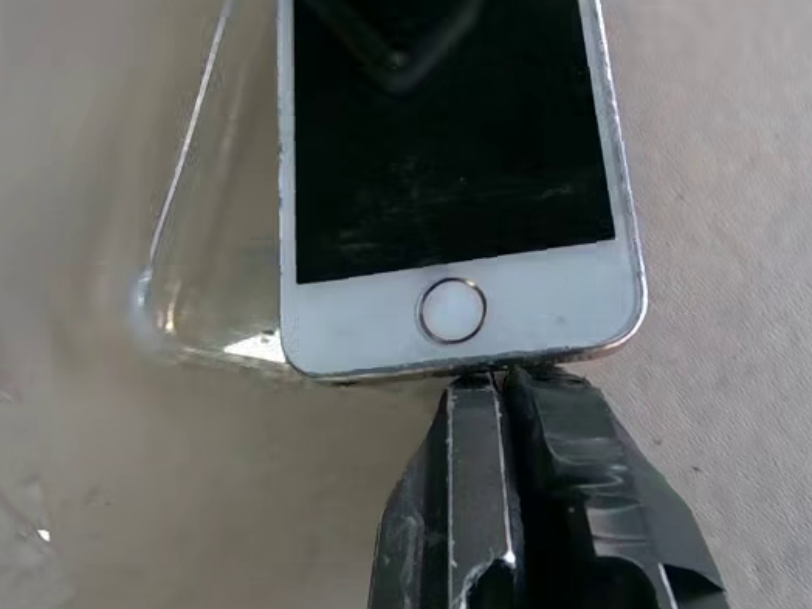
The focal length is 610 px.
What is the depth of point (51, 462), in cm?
12.0
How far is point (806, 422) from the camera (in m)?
0.10
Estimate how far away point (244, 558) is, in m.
0.11
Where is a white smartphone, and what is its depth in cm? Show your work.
Position in the image: (459, 227)
Edges: (280, 173), (626, 170)
Span in pixels = √((626 − 280)² + (173 − 170)²) = 346 px
Actual span ≈ 5.6 cm
Depth = focal length × actual span ÷ span in pixels = 610 × 5.6 ÷ 346 = 9.9 cm
